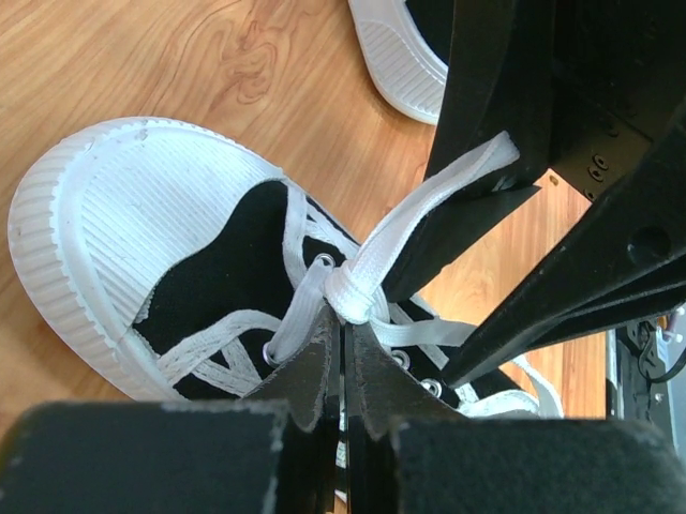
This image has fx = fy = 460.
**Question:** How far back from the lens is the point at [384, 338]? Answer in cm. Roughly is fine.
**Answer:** approximately 16 centimetres

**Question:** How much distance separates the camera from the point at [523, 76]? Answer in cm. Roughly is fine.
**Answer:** approximately 12 centimetres

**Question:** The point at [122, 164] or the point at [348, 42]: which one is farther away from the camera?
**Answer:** the point at [348, 42]

